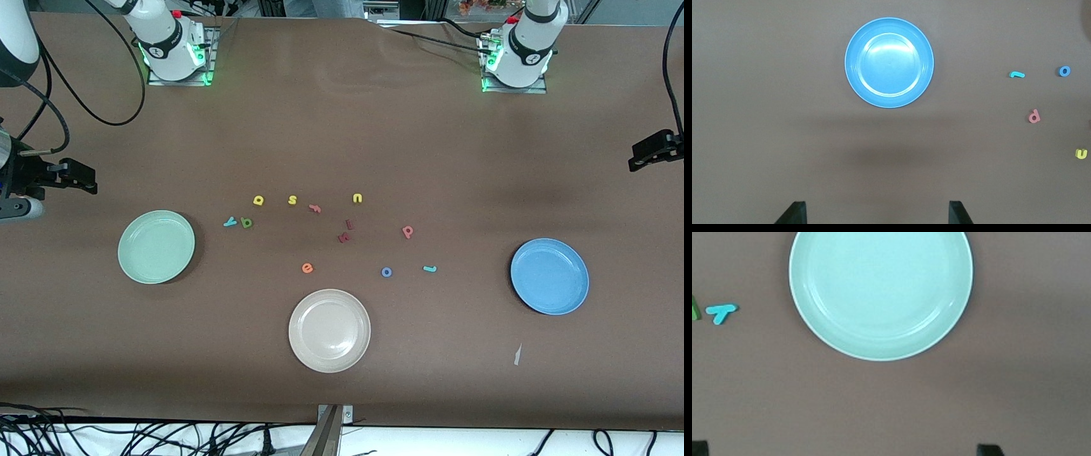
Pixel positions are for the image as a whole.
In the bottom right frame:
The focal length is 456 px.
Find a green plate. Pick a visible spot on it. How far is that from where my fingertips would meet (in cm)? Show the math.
Where the fingertips would meet: pixel (847, 454), depth ≈ 16.4 cm
Green plate: pixel (880, 269), depth ≈ 50.9 cm
Forward = object depth - fingertip depth = 50.9 - 16.4 = 34.5 cm
Right of the fingertips ≈ 1.5 cm
Down from the fingertips ≈ -8.1 cm
Total distance = √(forward² + right² + down²) = √(34.5² + 1.5² + (-8.1)²) = 35.5 cm
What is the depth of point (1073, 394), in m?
0.539
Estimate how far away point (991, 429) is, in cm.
55.3
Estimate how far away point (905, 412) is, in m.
0.553
